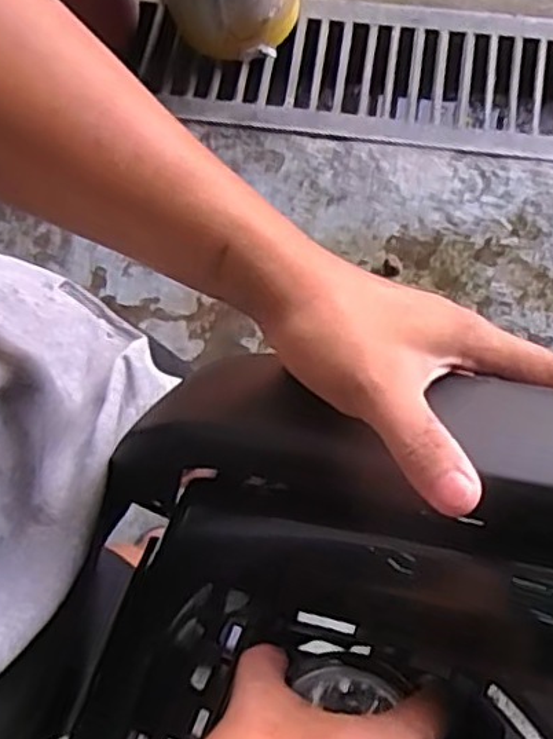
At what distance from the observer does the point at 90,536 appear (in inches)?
17.80

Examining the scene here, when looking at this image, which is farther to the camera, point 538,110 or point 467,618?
point 538,110

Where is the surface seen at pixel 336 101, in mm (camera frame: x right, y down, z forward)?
(127, -566, 1639)

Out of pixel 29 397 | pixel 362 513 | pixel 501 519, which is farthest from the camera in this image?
pixel 29 397

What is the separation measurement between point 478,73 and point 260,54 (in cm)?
45.9

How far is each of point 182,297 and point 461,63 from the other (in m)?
0.771

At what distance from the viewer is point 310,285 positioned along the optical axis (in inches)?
13.49

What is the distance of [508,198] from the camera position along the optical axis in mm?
1440

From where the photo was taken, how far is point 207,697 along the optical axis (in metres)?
0.466

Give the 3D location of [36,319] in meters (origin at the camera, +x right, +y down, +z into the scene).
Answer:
(-0.167, -0.036, 0.571)

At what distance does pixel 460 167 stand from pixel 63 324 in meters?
1.068

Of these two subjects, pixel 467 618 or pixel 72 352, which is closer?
pixel 467 618

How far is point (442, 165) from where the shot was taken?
4.826 ft

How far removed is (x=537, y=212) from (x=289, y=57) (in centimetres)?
61.2

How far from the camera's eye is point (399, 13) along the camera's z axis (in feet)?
5.183

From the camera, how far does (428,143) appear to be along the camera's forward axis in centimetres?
147.5

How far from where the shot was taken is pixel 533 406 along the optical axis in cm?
33.1

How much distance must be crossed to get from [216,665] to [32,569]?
0.121m

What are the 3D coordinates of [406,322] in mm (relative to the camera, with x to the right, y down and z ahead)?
(57, -20, 340)

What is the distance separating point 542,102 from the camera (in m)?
1.569

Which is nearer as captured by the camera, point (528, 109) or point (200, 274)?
point (200, 274)

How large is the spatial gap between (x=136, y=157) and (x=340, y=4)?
1.454 m

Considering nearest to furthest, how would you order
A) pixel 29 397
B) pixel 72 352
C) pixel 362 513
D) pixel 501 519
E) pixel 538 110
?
pixel 501 519, pixel 362 513, pixel 29 397, pixel 72 352, pixel 538 110
